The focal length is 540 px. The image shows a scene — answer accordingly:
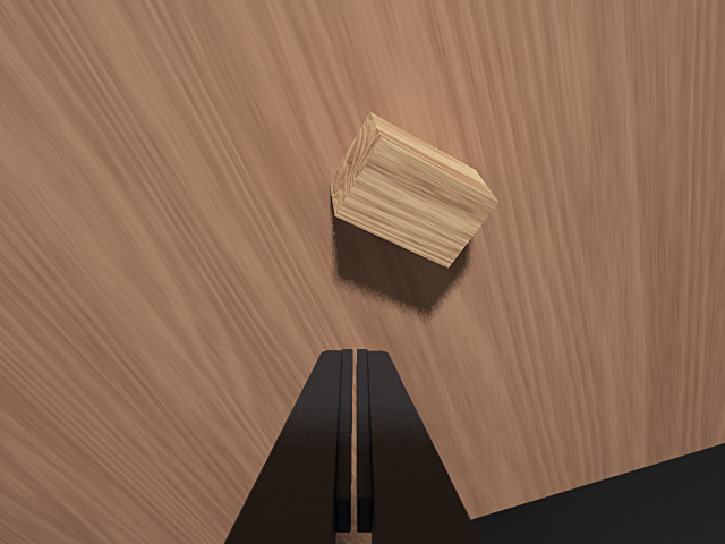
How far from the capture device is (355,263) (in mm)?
255

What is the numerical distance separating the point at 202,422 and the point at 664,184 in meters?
0.269

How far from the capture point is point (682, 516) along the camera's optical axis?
1681 mm

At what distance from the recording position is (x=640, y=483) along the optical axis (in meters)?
1.545

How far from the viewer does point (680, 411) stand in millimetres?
352

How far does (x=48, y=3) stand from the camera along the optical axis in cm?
18.1

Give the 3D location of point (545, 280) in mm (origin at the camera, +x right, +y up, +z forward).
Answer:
(94, -4, 275)

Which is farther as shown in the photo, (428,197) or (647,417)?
(647,417)

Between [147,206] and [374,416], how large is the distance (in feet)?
0.592

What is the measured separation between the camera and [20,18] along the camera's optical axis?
18.3cm

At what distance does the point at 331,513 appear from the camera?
0.060 m

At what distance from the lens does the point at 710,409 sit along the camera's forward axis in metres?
0.354

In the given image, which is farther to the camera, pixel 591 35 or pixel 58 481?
pixel 58 481

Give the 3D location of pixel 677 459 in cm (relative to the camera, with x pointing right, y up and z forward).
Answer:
(88.3, -52.4, 149.9)

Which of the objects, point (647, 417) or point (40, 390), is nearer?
point (40, 390)

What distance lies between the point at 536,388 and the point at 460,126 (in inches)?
6.89

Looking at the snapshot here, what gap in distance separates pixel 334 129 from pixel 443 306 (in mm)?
110
